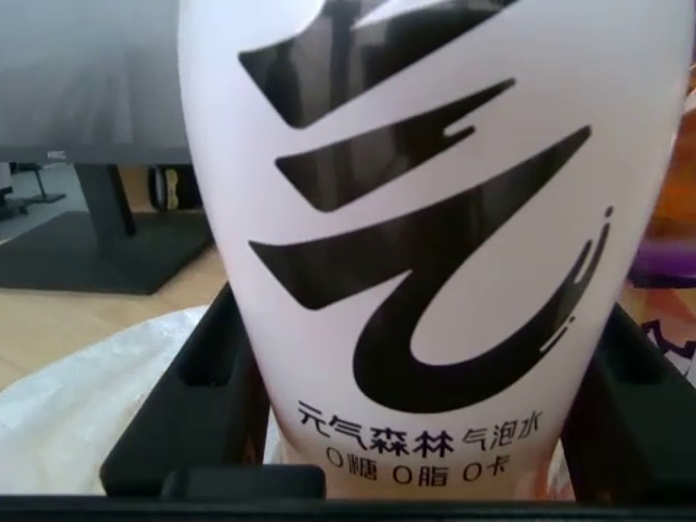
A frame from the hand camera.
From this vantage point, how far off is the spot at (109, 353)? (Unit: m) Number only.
0.20
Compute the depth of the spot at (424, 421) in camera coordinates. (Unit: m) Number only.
0.07
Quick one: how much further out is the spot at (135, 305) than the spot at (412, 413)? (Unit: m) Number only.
0.36
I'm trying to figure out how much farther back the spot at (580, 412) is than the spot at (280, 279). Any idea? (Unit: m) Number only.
0.02
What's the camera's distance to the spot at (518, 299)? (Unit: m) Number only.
0.06
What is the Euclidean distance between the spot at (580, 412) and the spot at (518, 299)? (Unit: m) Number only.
0.04
